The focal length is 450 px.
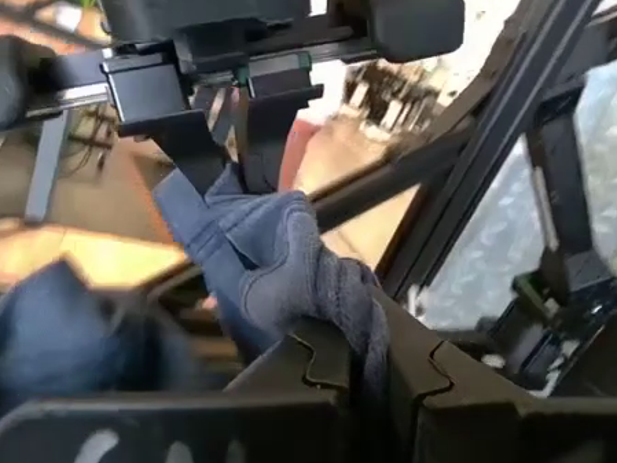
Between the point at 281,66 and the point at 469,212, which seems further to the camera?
the point at 469,212

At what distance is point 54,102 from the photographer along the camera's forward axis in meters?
0.161

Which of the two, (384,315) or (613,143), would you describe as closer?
(384,315)

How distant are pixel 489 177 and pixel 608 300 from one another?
26.5cm

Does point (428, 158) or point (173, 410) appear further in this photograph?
point (428, 158)

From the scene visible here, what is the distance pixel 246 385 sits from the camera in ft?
0.200

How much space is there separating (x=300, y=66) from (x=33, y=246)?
1.011 feet

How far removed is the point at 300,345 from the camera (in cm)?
7.2

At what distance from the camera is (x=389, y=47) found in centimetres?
16.2

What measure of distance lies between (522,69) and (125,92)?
0.774 ft

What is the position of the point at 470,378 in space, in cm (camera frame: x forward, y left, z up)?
(6.2, -2.3, -2.1)

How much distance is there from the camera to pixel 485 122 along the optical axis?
28.3 centimetres

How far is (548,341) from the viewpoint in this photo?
482 millimetres

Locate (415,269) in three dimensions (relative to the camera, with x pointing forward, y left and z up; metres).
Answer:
(0.335, -0.081, -0.029)

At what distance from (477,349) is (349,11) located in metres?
0.458

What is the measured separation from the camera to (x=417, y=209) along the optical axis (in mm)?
306

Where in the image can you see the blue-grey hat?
(275, 258)

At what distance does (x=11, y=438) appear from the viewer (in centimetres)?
3.5
